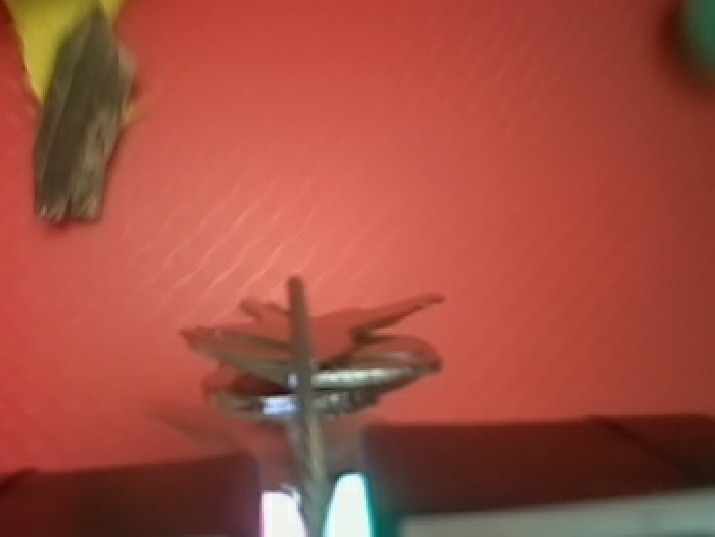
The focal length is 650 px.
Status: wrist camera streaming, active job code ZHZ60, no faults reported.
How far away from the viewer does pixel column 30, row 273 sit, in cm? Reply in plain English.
It's 19.6 centimetres away.
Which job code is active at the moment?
ZHZ60
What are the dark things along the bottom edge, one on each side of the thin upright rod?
The gripper's jaws
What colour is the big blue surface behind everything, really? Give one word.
Red
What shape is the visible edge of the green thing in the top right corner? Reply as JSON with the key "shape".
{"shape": "rounded"}
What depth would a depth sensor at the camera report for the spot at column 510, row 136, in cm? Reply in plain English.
It's roughly 23.7 centimetres from the lens.
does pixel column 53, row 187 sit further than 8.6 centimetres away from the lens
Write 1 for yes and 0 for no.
1
